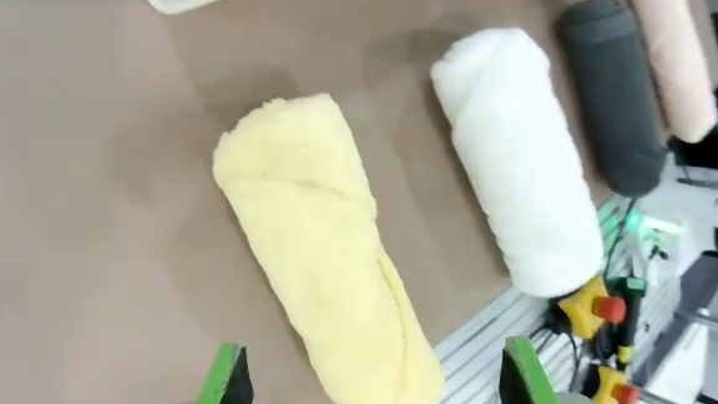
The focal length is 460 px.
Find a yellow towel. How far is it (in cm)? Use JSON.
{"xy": [290, 175], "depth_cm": 22.4}
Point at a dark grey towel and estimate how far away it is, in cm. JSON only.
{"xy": [602, 42], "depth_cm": 35.7}
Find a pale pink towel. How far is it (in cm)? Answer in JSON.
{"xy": [672, 39], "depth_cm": 43.3}
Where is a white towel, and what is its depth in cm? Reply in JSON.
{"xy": [513, 143], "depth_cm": 30.2}
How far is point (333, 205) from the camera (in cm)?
23.4
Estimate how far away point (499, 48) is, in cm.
28.8
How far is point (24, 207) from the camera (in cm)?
21.7
